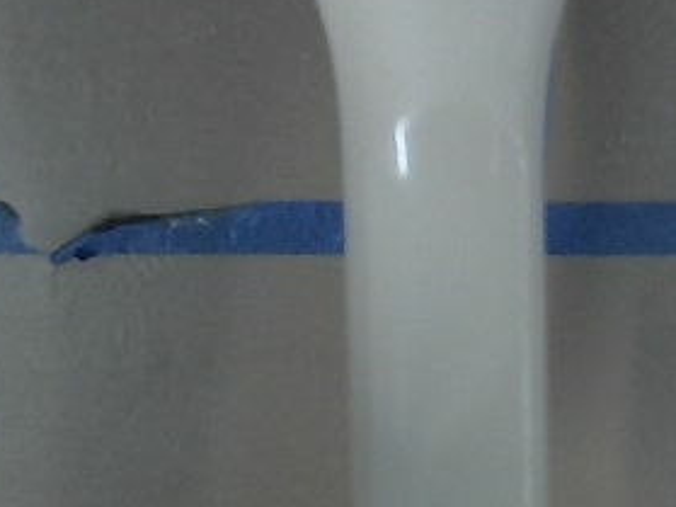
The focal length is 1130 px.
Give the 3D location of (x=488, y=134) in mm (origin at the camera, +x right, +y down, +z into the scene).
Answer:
(17, -13, 129)

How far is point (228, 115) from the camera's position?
18.5 cm

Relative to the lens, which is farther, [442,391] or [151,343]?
[151,343]

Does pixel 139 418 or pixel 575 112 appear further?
pixel 139 418

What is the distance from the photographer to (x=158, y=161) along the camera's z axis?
0.188 metres

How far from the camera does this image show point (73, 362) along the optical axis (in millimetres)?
202

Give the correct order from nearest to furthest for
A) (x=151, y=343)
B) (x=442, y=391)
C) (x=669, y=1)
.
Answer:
(x=442, y=391)
(x=669, y=1)
(x=151, y=343)

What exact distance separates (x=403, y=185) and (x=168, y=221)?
0.072 metres

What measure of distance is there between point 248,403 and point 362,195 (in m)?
0.083

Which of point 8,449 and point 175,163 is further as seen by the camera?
point 8,449

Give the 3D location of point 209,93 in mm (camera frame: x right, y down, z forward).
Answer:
(-21, -26, 184)

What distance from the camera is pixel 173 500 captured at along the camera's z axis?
21.4cm

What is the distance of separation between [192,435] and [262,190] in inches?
1.98

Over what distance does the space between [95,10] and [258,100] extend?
0.029 meters

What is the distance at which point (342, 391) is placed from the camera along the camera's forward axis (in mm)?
205

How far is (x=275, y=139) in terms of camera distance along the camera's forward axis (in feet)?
0.613

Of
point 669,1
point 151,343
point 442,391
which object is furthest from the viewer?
point 151,343

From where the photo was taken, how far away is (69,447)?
0.209 m

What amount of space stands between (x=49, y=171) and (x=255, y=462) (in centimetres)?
6.6

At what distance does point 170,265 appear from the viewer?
0.195 meters

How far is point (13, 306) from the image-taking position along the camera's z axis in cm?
19.8

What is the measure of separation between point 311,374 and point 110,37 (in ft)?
0.224

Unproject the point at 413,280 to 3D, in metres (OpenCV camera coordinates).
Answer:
(0.009, 0.003, 0.130)
